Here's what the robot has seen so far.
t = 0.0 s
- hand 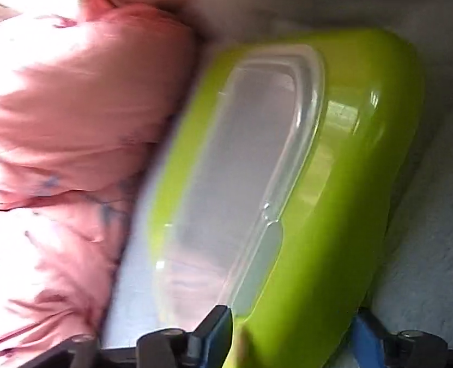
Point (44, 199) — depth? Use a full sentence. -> Point (44, 199) is at a depth of 66.6 centimetres.
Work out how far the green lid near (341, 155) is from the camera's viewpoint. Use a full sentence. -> The z-distance from the camera to the green lid near (341, 155) is 12.6 centimetres.
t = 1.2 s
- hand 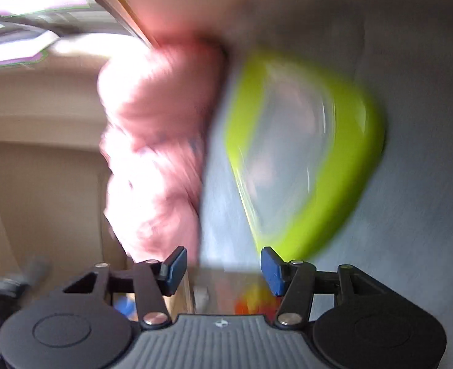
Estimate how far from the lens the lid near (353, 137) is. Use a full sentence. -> Seen from the camera, the lid near (353, 137) lies at a depth of 15.9 centimetres.
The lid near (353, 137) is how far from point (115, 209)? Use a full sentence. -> Point (115, 209) and the lid near (353, 137) are 84.9 centimetres apart.
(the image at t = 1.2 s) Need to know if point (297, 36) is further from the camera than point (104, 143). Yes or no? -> no
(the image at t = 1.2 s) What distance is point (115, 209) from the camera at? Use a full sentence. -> Looking through the camera, point (115, 209) is about 80.9 centimetres away.
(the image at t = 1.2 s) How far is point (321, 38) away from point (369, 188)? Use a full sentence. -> The distance from point (321, 38) to point (369, 188) is 19.1 centimetres.
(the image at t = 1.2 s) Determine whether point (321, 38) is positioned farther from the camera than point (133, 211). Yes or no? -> no
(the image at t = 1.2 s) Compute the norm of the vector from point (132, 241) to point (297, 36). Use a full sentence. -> A straight line from point (132, 241) to point (297, 36) would be 75.6 centimetres long.
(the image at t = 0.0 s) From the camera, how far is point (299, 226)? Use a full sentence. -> The distance from the camera to point (299, 226) is 13.6 centimetres.
